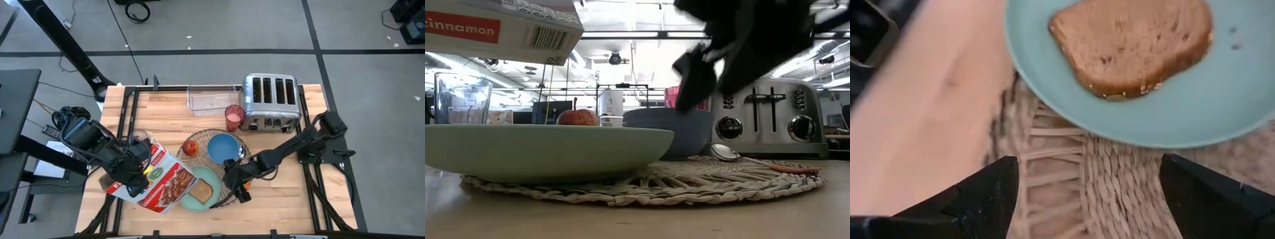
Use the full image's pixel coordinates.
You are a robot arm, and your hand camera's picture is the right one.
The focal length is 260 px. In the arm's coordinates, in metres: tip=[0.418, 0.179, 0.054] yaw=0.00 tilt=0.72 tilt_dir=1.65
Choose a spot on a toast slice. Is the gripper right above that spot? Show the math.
Toast slice: at (1136, 28)
Where the gripper would land: (1091, 178)
Offset right in the image ≈ 0.032 m
Offset up in the image ≈ 0.097 m
Image right, in the arm's axes = (cos(yaw), sin(yaw)) = (cos(0.00), sin(0.00)) = (1.000, 0.000)
Image up, in the arm's axes = (-sin(yaw), cos(yaw)) = (0.000, 1.000)
Move = offset right · image right + offset up · image up = 0.032 · (1.000, 0.000) + 0.097 · (0.000, 1.000) = (0.032, 0.097) m
Target = tip + move = (0.418, 0.179) + (0.032, 0.097) = (0.450, 0.276) m
Length of the move = √(0.032² + 0.097²) = 0.102 m
Lined up (within 0.02 m)? 0.102 ≥ 0.02, so no
